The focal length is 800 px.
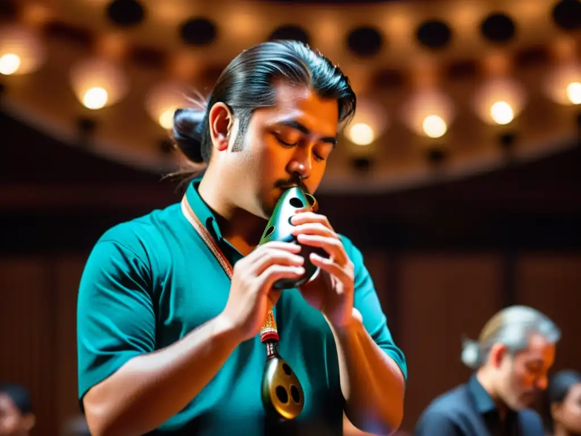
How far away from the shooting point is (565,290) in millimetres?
5074

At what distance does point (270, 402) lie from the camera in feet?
3.83

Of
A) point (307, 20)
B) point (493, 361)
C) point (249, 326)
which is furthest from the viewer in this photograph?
point (307, 20)

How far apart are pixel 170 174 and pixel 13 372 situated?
3.54 m

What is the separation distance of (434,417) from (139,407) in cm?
218

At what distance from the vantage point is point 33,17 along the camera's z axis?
3.93 meters

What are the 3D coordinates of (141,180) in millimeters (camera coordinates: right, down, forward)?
(-870, -217, 4676)

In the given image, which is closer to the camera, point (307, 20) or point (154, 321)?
point (154, 321)

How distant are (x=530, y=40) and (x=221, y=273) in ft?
11.1

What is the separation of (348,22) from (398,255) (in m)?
1.63

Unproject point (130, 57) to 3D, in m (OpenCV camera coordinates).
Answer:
(-0.85, -0.85, 4.25)

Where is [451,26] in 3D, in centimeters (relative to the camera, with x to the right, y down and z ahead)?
(83, -98, 412)

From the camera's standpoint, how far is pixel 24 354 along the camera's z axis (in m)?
4.86

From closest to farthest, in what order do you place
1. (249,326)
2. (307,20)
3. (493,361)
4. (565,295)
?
(249,326)
(493,361)
(307,20)
(565,295)

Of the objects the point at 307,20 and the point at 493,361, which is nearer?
the point at 493,361

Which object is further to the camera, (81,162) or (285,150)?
(81,162)

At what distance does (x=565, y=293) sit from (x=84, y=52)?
3250 millimetres

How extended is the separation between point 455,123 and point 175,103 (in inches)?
63.3

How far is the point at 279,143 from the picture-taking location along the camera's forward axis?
1.29 metres

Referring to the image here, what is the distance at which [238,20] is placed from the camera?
13.1ft

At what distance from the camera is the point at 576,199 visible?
4.76 m

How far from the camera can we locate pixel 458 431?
10.3ft

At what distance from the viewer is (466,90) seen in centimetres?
451
